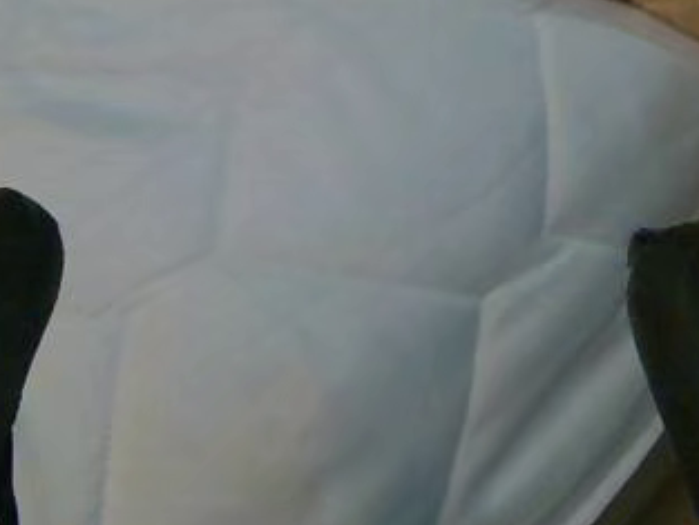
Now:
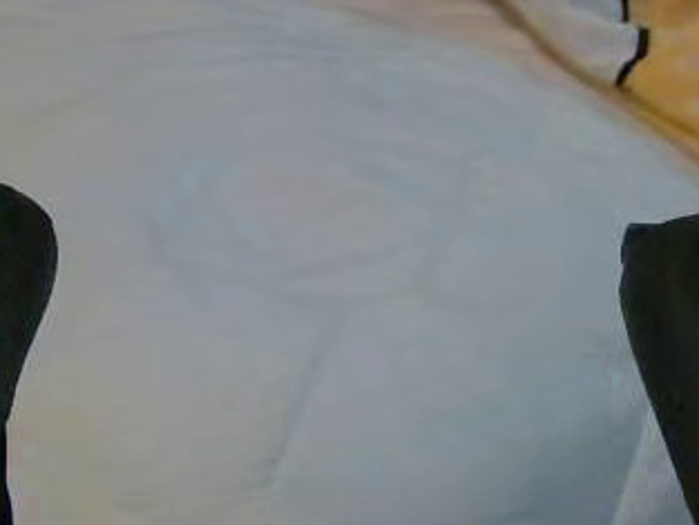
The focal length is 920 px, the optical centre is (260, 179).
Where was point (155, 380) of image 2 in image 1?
out of view
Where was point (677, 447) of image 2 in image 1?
on the gripper
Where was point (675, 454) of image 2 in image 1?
on the gripper
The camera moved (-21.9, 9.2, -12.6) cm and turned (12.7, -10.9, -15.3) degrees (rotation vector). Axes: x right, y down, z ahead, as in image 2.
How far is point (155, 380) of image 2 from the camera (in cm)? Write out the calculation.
Match in image 1: out of view, so can't triangulate
Estimated depth ≈ 35.8 cm
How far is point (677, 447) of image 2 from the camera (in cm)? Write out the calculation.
Match in image 1: it moves with the camera, so can't triangulate
Estimated depth ≈ 8.9 cm
